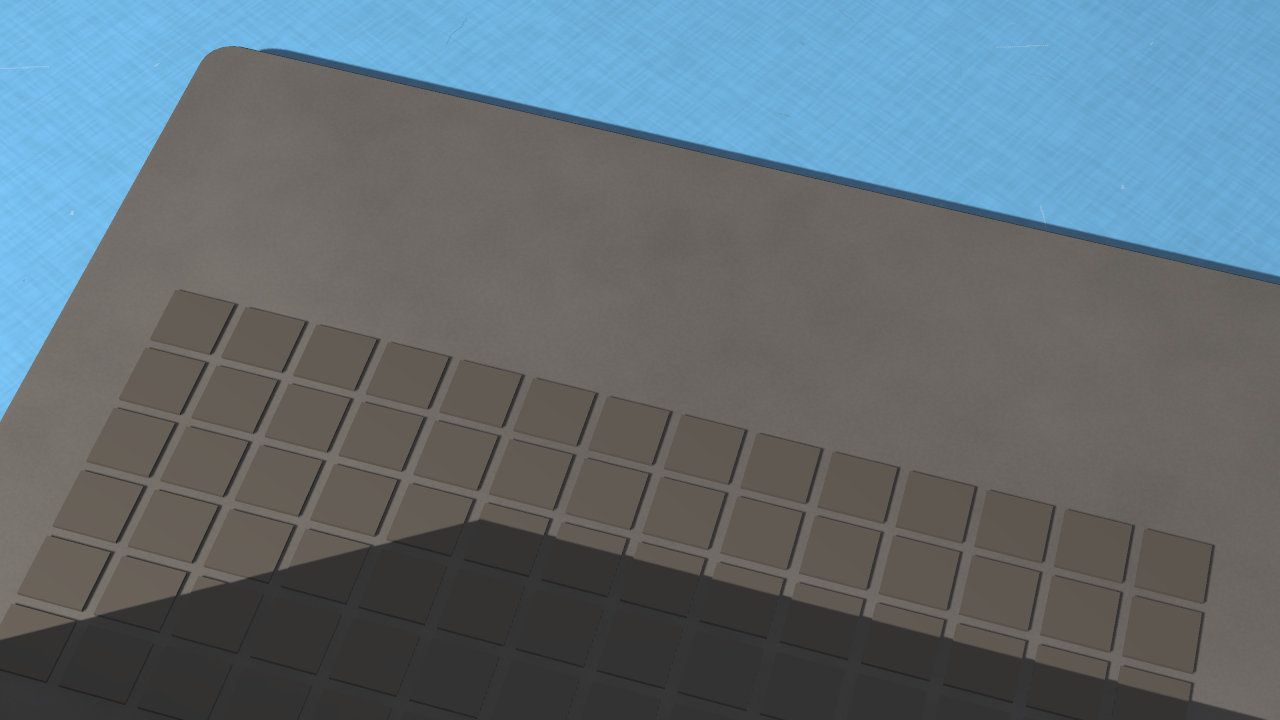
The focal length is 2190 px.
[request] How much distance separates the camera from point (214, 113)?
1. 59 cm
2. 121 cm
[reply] 1. 59 cm
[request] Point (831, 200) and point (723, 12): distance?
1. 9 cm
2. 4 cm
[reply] 1. 9 cm
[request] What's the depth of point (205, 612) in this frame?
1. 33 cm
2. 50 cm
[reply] 2. 50 cm
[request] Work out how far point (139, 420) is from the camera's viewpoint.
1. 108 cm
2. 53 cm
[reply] 2. 53 cm
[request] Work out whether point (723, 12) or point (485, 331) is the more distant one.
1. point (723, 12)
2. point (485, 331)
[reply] 1. point (723, 12)
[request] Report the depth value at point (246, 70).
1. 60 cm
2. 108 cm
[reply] 1. 60 cm
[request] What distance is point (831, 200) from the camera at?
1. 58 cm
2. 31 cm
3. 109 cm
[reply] 1. 58 cm
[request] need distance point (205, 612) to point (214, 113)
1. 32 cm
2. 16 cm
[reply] 2. 16 cm
